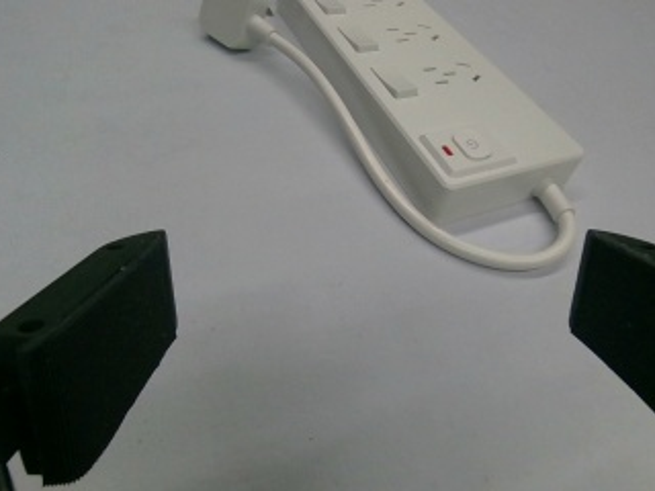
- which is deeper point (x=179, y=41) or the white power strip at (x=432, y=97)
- My answer is point (x=179, y=41).
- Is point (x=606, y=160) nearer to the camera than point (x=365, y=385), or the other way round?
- Point (x=365, y=385) is the nearer one.
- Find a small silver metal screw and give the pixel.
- No small silver metal screw in view, so I can't say.
